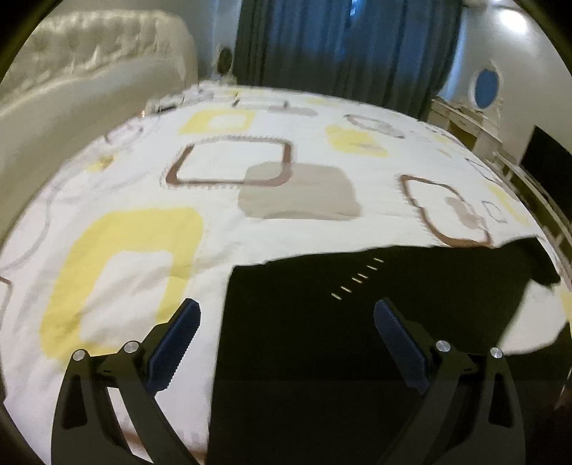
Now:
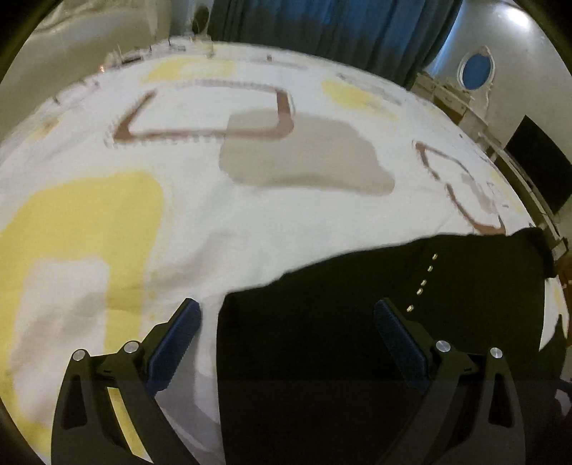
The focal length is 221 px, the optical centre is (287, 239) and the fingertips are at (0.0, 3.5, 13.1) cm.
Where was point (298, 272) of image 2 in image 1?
[274, 261]
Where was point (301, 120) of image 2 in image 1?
[299, 168]
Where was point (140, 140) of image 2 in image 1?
[185, 185]
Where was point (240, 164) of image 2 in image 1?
[251, 204]
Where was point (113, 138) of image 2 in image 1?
[166, 182]
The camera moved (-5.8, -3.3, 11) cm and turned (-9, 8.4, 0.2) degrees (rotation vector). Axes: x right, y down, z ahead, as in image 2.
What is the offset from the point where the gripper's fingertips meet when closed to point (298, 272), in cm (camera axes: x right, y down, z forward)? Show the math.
Same point in image 1: (274, 261)
Lens distortion: small
Without the rotation = (274, 261) rotated by (9, -8.4, -0.2) degrees = (241, 226)
Parallax in x = 241 − 298 = -57 px
Pixels from centre = 241 − 287 = -46 px
Depth = (focal length × move right − pixels from centre × move ahead) ÷ parallax = (221 × (-5.8) − (-46) × 11) ÷ (-57) = (-1281.8 − (-506)) ÷ (-57) = -775.8 ÷ (-57) = 13.6 cm
Right of the camera = (x − centre x) × depth ÷ focal length = (298 − 287) × 13.6 ÷ 221 = 0.7 cm
Down from the camera = (y − centre y) × depth ÷ focal length = (272 − 239) × 13.6 ÷ 221 = 2.0 cm
Offset = (right, down, depth) − fingertips = (0.7, 2.0, 13.6) − (0.0, 3.5, 13.1) = (0.7, -1.5, 0.5) cm
Between the fingers? maybe
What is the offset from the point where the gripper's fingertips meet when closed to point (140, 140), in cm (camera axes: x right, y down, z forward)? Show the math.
Same point in image 1: (185, 185)
Lens distortion: too large to triangulate
Estimated depth ≈ 18.5 cm
Right of the camera ≈ -16.3 cm
Down from the camera ≈ -10.9 cm
Offset = (right, down, depth) − fingertips = (-16.3, -10.9, 18.5) − (0.0, 3.5, 13.1) = (-16.3, -14.4, 5.4) cm
Between the fingers? no
